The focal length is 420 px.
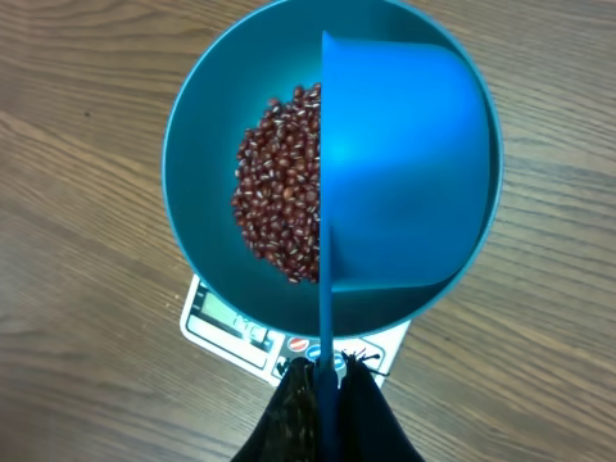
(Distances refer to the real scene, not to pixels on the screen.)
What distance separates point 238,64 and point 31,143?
24.4cm

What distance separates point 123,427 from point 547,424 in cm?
32.3

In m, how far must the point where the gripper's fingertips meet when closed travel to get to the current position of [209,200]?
0.174

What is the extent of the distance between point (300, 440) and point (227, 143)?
22.1 cm

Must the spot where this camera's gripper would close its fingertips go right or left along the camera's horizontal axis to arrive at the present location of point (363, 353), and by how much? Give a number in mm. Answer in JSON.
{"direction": "right", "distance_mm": 30}

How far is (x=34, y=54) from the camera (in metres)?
0.369

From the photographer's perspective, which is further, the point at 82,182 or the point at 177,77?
the point at 82,182

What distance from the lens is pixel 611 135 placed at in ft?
0.823

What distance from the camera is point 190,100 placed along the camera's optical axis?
22.3 centimetres

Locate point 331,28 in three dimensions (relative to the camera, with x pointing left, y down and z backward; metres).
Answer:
(-0.013, -0.106, -0.217)

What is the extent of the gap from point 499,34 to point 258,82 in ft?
0.543

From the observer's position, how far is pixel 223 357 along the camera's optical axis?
31.0 centimetres

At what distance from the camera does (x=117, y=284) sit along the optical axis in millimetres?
350

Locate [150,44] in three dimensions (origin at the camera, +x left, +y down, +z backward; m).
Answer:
(0.125, -0.149, -0.340)

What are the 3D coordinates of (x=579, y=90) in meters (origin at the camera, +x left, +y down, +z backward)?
(-0.177, -0.092, -0.255)

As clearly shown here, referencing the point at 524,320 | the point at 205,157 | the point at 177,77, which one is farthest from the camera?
the point at 177,77

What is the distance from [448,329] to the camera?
0.280 metres

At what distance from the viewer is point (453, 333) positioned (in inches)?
10.99

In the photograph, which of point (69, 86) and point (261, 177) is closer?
point (261, 177)

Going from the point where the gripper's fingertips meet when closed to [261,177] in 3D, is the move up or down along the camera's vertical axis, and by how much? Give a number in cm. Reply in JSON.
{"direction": "up", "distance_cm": 6.7}

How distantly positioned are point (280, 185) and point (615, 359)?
0.791 ft

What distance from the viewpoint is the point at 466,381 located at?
0.277 meters

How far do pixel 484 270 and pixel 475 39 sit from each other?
0.515 feet

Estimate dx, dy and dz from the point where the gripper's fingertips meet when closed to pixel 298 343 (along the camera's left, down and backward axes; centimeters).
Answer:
(1.3, 4.3, -19.5)

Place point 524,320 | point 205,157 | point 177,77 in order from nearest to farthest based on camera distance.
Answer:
point 205,157
point 524,320
point 177,77

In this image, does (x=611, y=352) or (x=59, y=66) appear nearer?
(x=611, y=352)

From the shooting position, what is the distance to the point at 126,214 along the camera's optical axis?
1.139 feet
